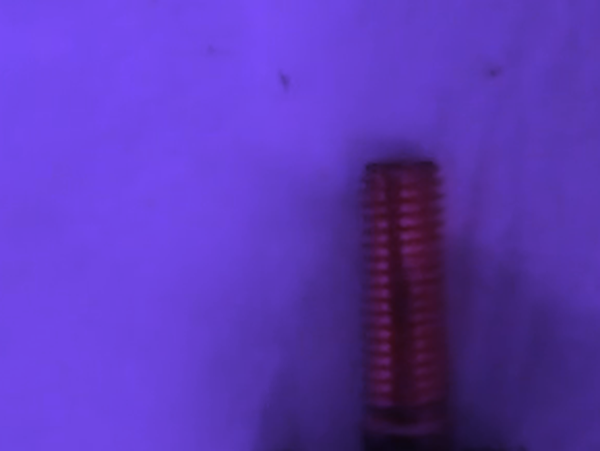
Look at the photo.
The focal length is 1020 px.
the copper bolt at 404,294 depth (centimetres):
10.9
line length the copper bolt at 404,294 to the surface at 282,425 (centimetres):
2.5
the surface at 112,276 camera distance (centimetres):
12.3
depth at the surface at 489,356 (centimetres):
11.7
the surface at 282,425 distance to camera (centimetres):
12.2
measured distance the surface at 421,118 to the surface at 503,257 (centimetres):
1.8
